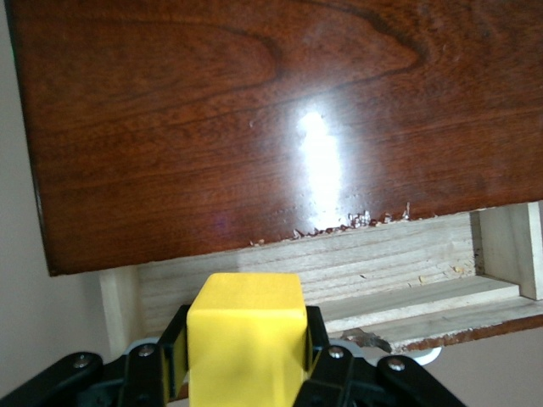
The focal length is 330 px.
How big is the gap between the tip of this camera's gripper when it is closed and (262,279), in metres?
0.023

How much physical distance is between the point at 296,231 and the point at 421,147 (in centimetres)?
9.2

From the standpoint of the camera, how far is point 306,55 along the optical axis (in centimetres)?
18.9

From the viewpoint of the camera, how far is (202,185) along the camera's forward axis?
0.594 feet

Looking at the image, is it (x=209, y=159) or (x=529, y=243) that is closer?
(x=209, y=159)

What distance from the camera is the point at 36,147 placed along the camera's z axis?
0.560ft

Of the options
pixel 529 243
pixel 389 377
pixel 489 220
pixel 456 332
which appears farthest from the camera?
pixel 489 220

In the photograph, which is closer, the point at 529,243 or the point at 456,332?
the point at 456,332

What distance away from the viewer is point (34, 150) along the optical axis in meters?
0.170

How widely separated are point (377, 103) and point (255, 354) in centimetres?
15.2

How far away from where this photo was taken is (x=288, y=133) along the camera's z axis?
0.187 m

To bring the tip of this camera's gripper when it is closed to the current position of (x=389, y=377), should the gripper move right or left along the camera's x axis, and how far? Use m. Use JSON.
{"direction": "right", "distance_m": 0.046}

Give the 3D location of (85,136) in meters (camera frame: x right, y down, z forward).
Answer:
(-0.101, -0.036, 0.174)

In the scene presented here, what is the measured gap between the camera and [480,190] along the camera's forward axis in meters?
0.203

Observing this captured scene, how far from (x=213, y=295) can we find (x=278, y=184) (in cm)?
7.2

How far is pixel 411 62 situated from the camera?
0.198 metres

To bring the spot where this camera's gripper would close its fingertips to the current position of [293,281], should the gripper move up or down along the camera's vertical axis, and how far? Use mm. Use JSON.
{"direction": "up", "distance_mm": 20}

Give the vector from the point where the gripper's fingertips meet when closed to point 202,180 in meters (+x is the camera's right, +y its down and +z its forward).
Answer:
(-0.028, -0.073, 0.017)

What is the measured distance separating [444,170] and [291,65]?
112mm

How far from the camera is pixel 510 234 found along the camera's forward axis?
26.9 centimetres

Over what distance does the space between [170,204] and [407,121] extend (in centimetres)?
14.7

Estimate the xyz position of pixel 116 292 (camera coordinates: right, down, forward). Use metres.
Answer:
(-0.101, 0.057, 0.209)

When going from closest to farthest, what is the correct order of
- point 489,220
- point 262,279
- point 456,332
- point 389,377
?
point 389,377 < point 262,279 < point 456,332 < point 489,220

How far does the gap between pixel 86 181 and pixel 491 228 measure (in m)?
0.313

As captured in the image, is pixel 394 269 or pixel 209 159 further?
pixel 394 269

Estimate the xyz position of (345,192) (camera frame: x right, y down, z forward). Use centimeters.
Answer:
(4.2, -0.7, 19.1)

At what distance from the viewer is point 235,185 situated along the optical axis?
0.601ft
